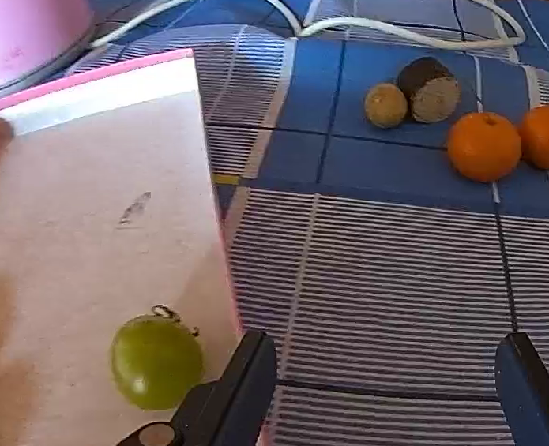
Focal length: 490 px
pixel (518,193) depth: 0.237 m.
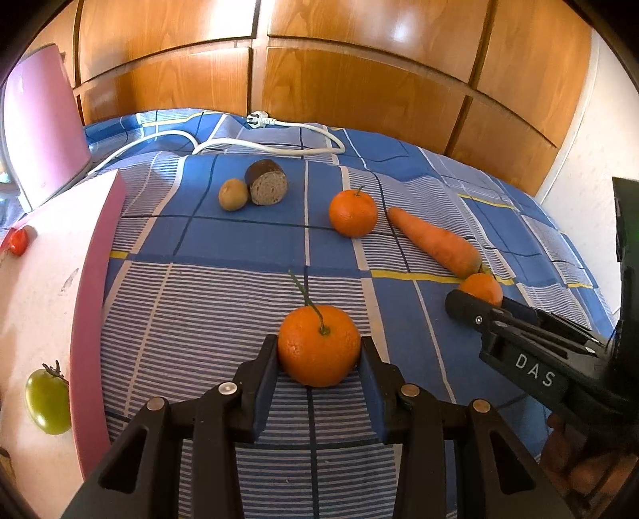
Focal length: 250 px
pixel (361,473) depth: 0.084 m.
